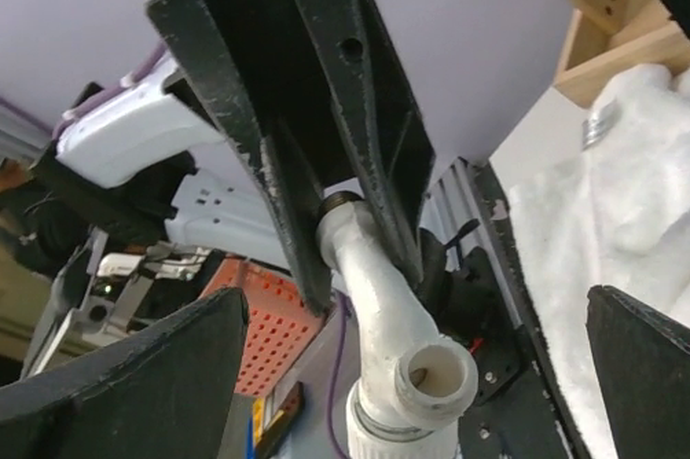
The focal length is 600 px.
(1) Does the white spout lie closer than 4 cm to the tips of the claw?
Solution: Yep
